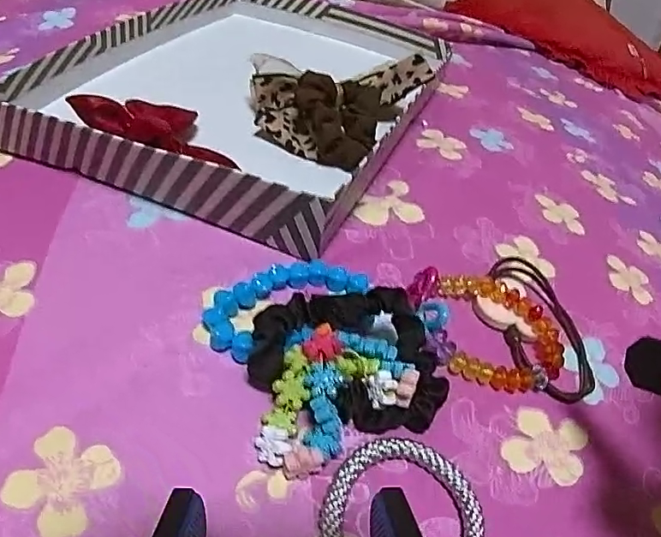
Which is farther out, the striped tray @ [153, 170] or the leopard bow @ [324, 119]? leopard bow
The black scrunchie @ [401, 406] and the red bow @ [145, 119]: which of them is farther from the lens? red bow
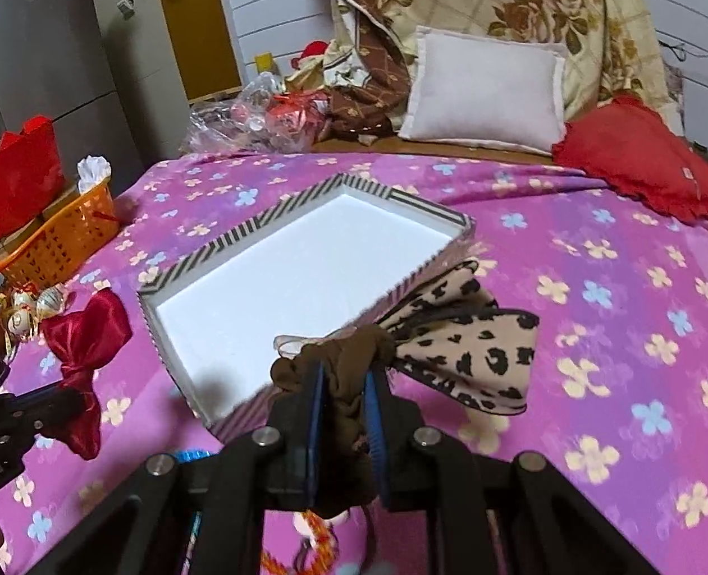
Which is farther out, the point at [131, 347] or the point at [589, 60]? point at [589, 60]
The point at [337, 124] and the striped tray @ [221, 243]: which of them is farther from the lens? point at [337, 124]
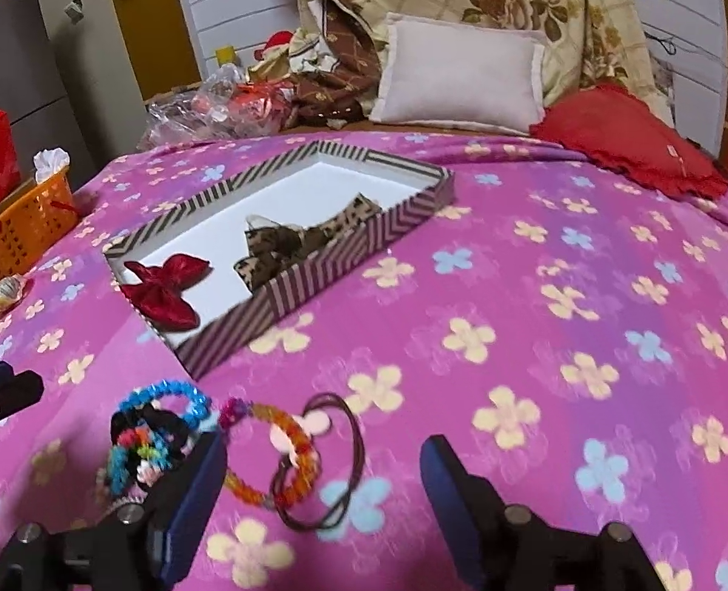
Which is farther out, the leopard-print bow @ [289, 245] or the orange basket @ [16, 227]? orange basket
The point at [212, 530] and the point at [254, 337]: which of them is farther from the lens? point at [254, 337]
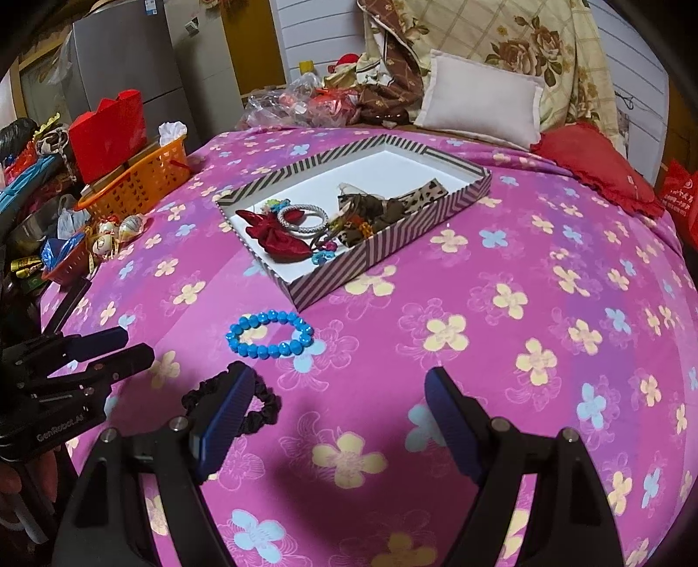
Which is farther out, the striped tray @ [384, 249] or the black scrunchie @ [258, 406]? striped tray
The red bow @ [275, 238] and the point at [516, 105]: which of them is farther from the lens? point at [516, 105]
